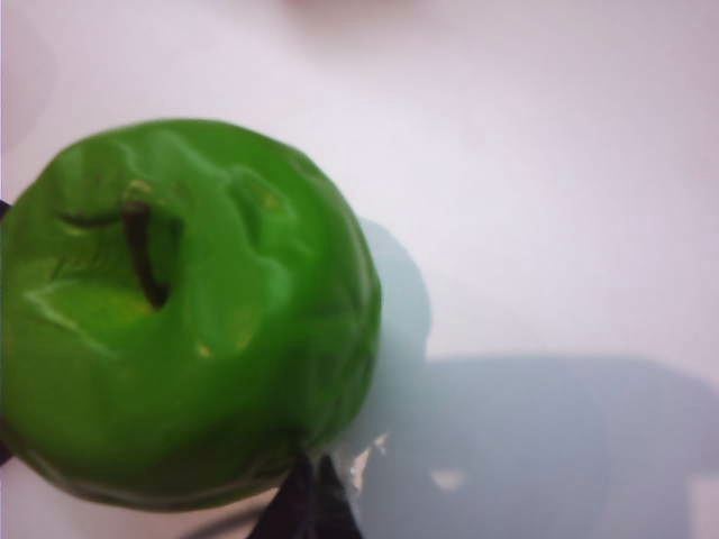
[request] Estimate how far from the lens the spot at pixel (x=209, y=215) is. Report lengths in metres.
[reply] 0.085
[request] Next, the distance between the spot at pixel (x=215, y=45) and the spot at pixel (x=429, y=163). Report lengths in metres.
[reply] 0.094
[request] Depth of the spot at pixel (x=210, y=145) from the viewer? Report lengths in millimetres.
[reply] 92
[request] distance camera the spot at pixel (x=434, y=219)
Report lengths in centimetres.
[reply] 15.5
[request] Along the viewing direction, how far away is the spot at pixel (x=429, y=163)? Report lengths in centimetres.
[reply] 16.2
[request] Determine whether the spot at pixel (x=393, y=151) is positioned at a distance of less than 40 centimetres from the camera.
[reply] yes
